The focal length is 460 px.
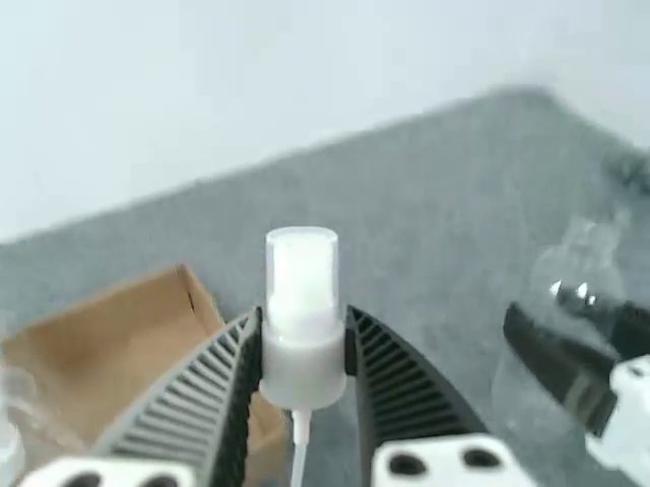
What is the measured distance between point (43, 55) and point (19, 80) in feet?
0.10

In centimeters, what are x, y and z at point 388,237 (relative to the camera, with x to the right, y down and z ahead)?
(5.9, -1.0, 41.5)

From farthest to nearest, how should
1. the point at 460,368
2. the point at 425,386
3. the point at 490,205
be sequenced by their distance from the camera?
1. the point at 490,205
2. the point at 460,368
3. the point at 425,386

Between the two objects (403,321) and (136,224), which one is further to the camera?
(136,224)

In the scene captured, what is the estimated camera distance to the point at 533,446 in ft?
0.95

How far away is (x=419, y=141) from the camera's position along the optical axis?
21.98 inches

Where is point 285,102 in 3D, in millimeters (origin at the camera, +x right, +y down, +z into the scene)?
(-44, -173, 541)

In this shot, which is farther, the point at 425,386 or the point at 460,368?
the point at 460,368

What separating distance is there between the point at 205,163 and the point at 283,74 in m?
0.14

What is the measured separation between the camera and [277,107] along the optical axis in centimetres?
53.9

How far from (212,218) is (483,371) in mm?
292

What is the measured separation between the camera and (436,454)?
0.07m

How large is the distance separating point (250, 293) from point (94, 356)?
12.9 centimetres

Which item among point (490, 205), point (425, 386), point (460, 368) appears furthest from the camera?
point (490, 205)

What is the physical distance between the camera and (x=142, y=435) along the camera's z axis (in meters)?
0.08

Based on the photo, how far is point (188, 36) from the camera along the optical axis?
1.447ft

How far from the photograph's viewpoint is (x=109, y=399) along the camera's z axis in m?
0.33

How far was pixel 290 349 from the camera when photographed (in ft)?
0.38

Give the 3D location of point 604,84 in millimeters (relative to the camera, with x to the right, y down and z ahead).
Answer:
(381, -223, 621)

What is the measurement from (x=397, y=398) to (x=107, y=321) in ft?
1.05

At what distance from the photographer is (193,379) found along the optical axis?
0.313ft

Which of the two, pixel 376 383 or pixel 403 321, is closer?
pixel 376 383

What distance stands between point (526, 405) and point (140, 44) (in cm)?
44.1
